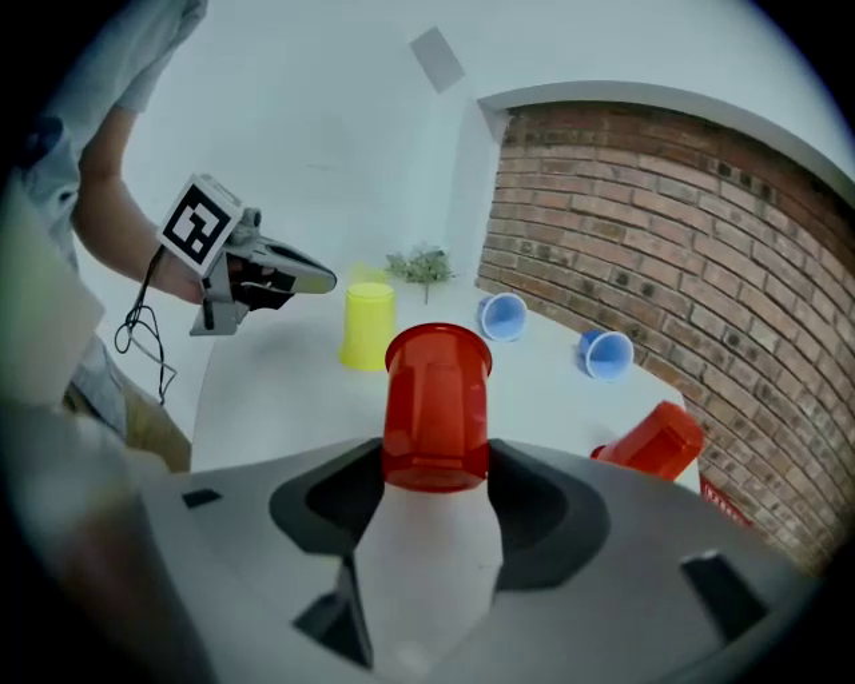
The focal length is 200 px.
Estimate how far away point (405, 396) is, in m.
0.10
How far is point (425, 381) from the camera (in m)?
0.10
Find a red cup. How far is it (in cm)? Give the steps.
Pixel: (437, 364)
Edges: (386, 406), (485, 409)
Span in the image = sqrt((485 - 386)^2 + (409 - 406)^2) = 99 px
Actual span: about 5.1 cm
Depth = focal length * actual span / span in the image = 200 * 5.1 / 99 = 10.3 cm
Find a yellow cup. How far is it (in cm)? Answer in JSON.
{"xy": [369, 310], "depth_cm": 18.0}
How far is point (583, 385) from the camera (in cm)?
22.6
